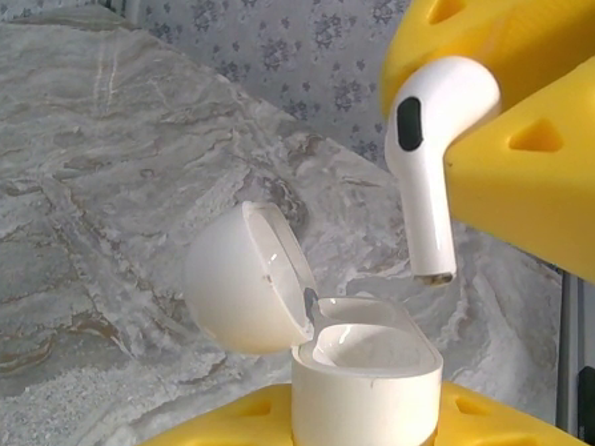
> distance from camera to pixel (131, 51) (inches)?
26in
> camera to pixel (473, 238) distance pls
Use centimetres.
61cm
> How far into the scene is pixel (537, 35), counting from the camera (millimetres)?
78mm
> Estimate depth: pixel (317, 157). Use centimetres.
63cm
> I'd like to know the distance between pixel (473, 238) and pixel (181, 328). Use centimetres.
37cm
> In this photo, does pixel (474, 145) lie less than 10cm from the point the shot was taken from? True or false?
True
